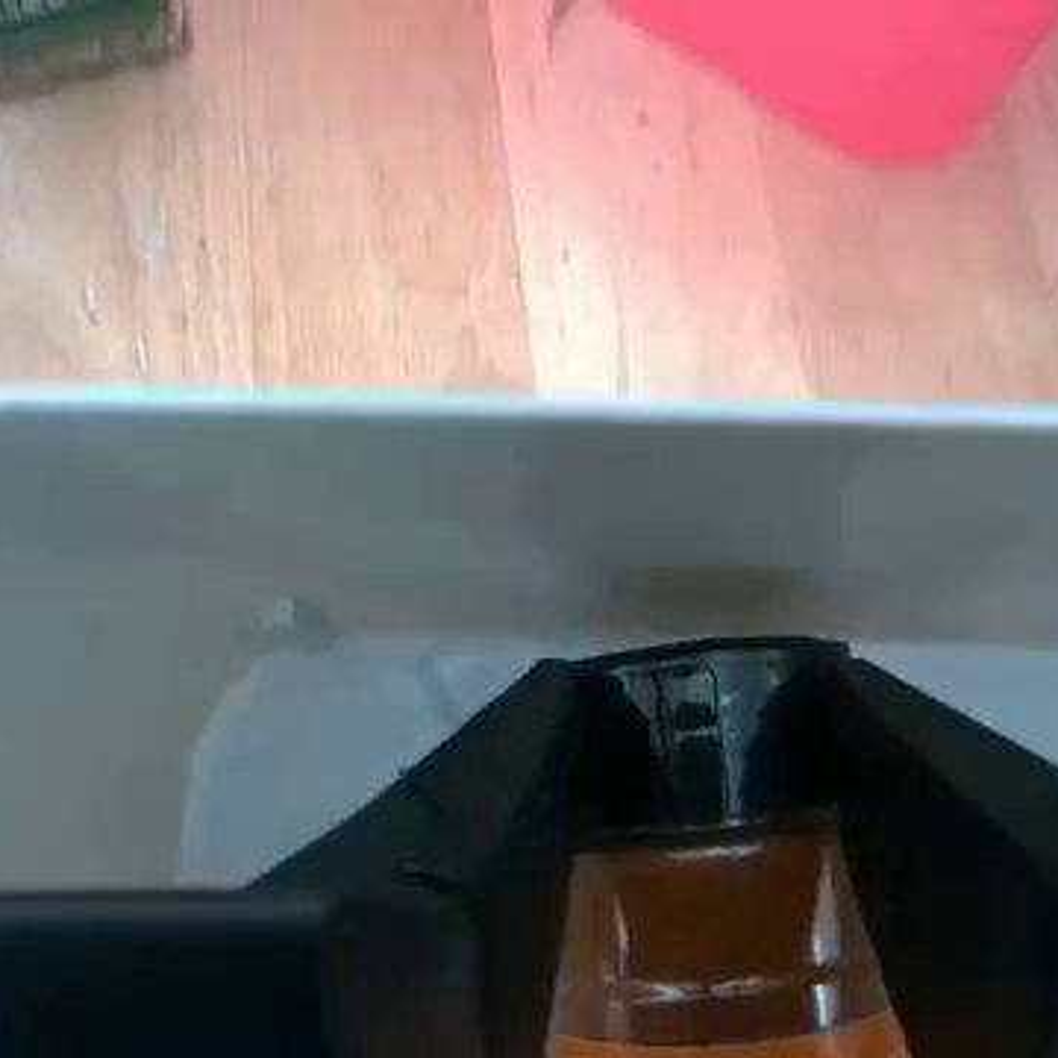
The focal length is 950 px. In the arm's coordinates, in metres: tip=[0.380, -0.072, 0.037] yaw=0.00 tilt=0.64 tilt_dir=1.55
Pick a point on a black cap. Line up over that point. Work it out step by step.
Black cap: pixel (686, 721)
Where the gripper would land: (700, 692)
Offset right in the picture ≈ -0.003 m
Offset up in the picture ≈ -0.005 m
Picture right, in the arm's axes = (cos(yaw), sin(yaw)) = (cos(0.00), sin(0.00)) = (1.000, 0.000)
Picture up, in the arm's axes = (-sin(yaw), cos(yaw)) = (0.000, 1.000)
Move = offset right * picture right + offset up * picture up = -0.003 * (1.000, 0.000) + (-0.005) * (0.000, 1.000) = (-0.003, -0.005) m
Goal = tip + move = (0.380, -0.072) + (-0.003, -0.005) = (0.377, -0.077) m
Length of the move = sqrt((-0.003)^2 + (-0.005)^2) = 0.006 m
Lined up already (within 0.02 m)? 0.006 < 0.02, so yes
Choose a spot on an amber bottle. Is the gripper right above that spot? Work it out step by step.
Amber bottle: pixel (689, 927)
Where the gripper would land: (700, 692)
Offset right in the picture ≈ -0.003 m
Offset up in the picture ≈ -0.023 m
Picture right, in the arm's axes = (cos(yaw), sin(yaw)) = (cos(0.00), sin(0.00)) = (1.000, 0.000)
Picture up, in the arm's axes = (-sin(yaw), cos(yaw)) = (0.000, 1.000)
Move = offset right * picture right + offset up * picture up = -0.003 * (1.000, 0.000) + (-0.023) * (0.000, 1.000) = (-0.003, -0.023) m
Goal = tip + move = (0.380, -0.072) + (-0.003, -0.023) = (0.377, -0.095) m
Length of the move = sqrt((-0.003)^2 + (-0.023)^2) = 0.023 m
Lined up (within 0.02 m)? 0.023 >= 0.02, so no
